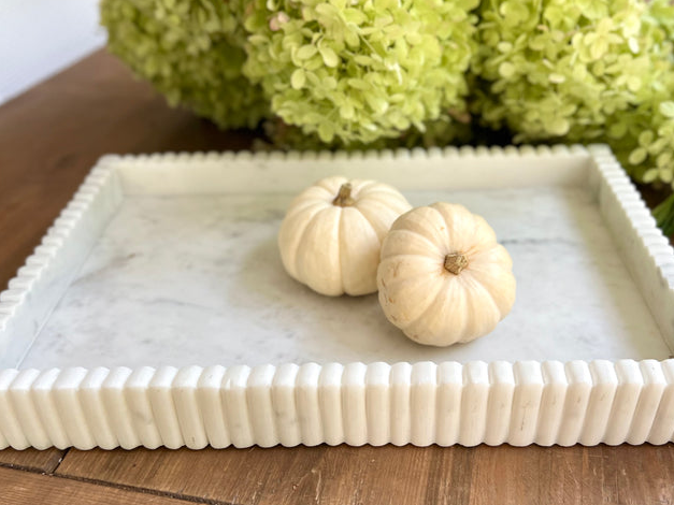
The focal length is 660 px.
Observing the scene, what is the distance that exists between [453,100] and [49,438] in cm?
57

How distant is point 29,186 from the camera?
0.97 meters

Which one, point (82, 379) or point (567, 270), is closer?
point (82, 379)

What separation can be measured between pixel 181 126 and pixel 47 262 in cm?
48

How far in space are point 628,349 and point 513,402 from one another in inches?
5.7

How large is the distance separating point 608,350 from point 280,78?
17.8 inches

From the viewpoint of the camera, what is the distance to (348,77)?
2.29 feet

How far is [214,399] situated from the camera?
52 centimetres

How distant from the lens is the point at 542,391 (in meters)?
0.50

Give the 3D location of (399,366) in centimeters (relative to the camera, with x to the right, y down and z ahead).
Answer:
(5, 9, 52)

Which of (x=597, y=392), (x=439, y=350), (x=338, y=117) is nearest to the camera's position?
(x=597, y=392)

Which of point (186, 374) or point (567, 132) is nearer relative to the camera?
point (186, 374)

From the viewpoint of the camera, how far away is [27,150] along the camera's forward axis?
41.7 inches

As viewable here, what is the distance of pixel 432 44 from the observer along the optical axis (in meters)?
0.70

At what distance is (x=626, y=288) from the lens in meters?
0.66

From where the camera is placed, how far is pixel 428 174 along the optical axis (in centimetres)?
83

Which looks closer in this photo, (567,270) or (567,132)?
(567,270)

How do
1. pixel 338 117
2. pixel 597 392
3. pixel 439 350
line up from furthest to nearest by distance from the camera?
pixel 338 117 → pixel 439 350 → pixel 597 392

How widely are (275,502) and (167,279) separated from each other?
0.30m

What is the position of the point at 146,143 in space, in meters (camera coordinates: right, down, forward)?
(-0.31, -0.18, 1.06)

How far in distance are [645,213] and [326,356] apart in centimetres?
38

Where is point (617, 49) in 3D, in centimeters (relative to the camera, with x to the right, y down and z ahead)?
(32, -23, 74)

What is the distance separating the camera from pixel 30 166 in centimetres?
102
